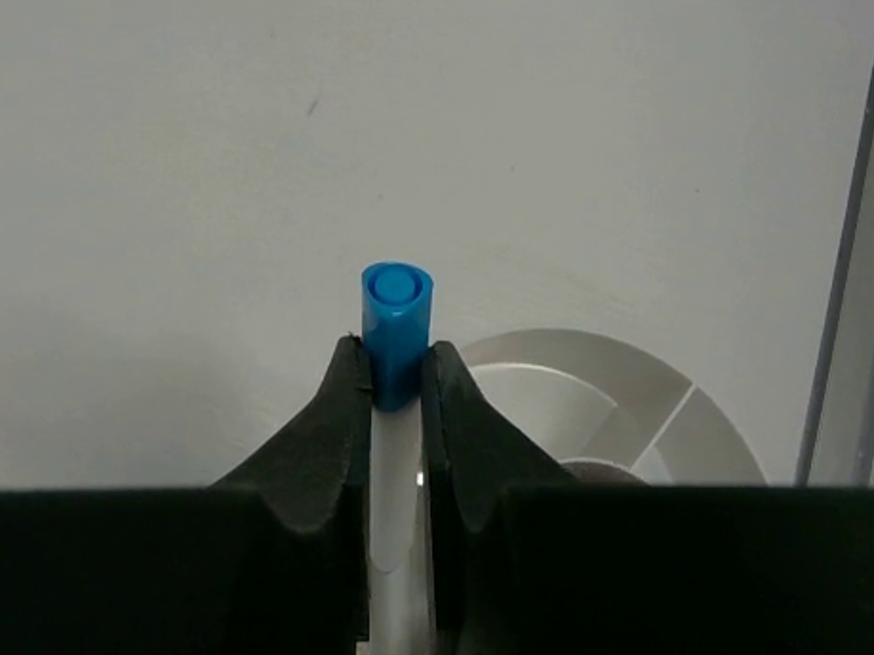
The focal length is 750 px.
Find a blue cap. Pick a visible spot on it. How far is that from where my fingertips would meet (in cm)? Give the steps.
Where the fingertips would meet: pixel (399, 361), depth: about 14.9 cm
Blue cap: pixel (397, 290), depth: about 12.4 cm
Ahead = object depth - fingertip depth = 12.4 - 14.9 = -2.5 cm
Right of the fingertips: about 0.0 cm
Down from the fingertips: about -1.5 cm
Total distance = sqrt(ahead^2 + right^2 + down^2) = sqrt((-2.5)^2 + 0.0^2 + (-1.5)^2) = 2.9 cm
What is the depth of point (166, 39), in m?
0.37
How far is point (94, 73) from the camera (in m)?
0.36
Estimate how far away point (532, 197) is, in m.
0.36
